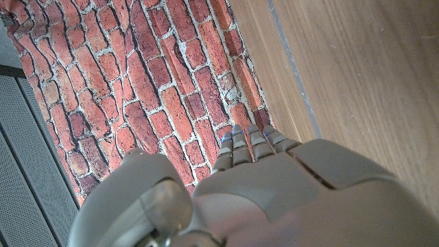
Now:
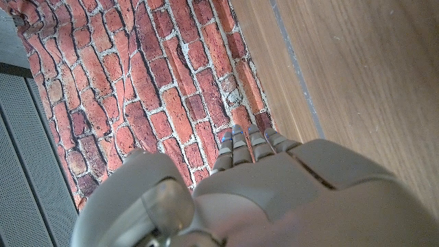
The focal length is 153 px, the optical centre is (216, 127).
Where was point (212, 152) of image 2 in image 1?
[212, 149]
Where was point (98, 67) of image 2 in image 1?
[94, 68]
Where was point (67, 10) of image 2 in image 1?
[58, 8]
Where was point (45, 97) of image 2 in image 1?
[41, 99]
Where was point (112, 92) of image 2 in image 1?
[110, 93]
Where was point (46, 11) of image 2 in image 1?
[36, 9]
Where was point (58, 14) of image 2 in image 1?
[49, 12]
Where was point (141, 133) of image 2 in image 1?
[142, 133]
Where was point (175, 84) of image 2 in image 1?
[174, 83]
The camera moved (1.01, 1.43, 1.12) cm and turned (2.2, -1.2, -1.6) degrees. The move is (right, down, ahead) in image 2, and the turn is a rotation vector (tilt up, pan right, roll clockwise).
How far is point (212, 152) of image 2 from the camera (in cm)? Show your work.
Match in image 1: (212, 149)
Lens distortion: small
With the camera's turn undone = (212, 149) rotated by (-2.2, 1.2, 1.6) degrees = (214, 155)
Parallax in y = 155 - 152 = 3 px, too small to triangulate
Depth ≈ 55.1 cm
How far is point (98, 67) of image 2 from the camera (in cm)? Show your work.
Match in image 1: (94, 68)
Lens distortion: small, but non-square pixels can throw off triangulation
Depth ≈ 60.1 cm
